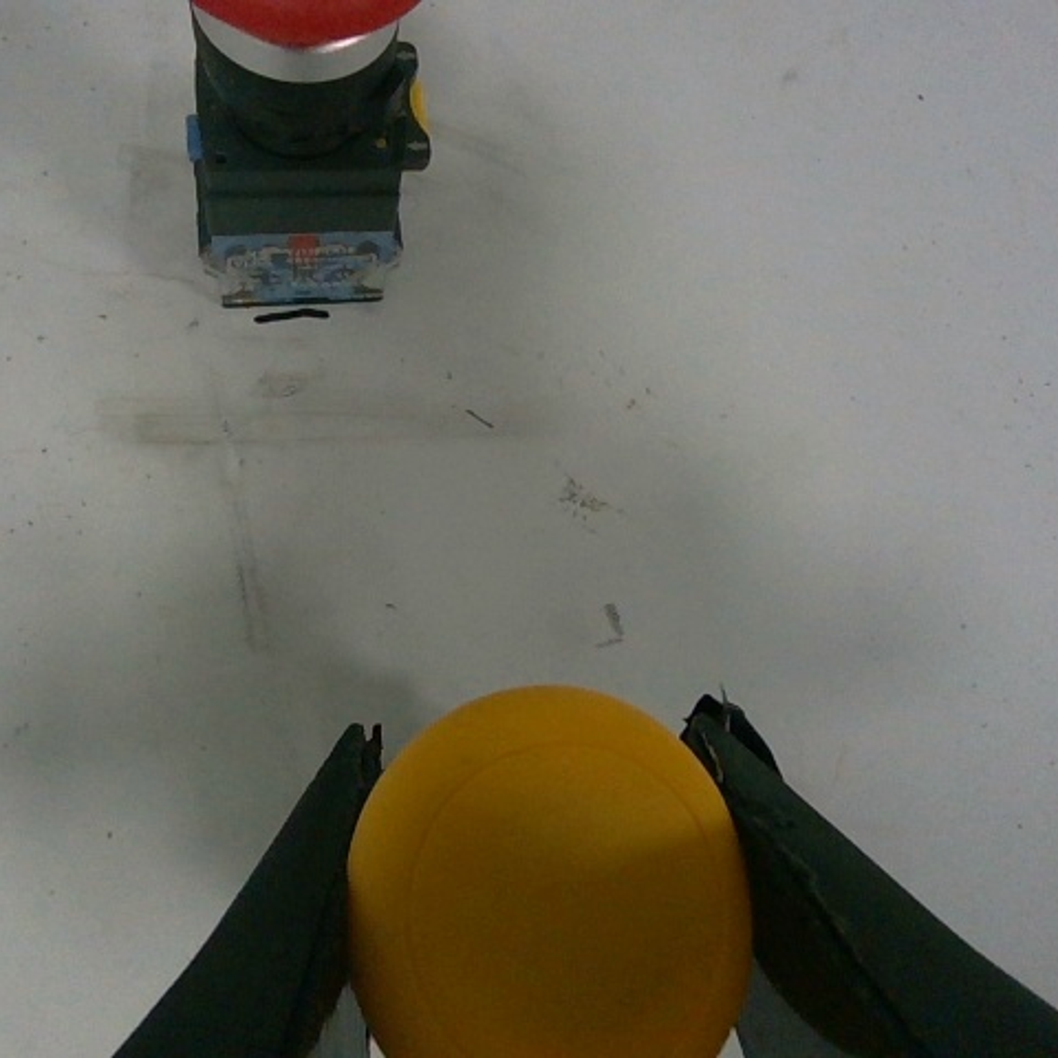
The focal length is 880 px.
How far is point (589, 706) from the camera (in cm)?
8.3
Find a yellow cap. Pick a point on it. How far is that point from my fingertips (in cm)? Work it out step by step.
Where the fingertips would meet: pixel (492, 736), depth ≈ 10.0 cm
Yellow cap: pixel (549, 898), depth ≈ 7.5 cm
Forward = object depth − fingertip depth = 7.5 − 10.0 = -2.5 cm
Right of the fingertips ≈ 0.3 cm
Down from the fingertips ≈ 0.8 cm
Distance = √(forward² + right² + down²) = √((-2.5)² + 0.3² + 0.8²) = 2.6 cm
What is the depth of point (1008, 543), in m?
0.186
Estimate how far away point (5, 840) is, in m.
0.145
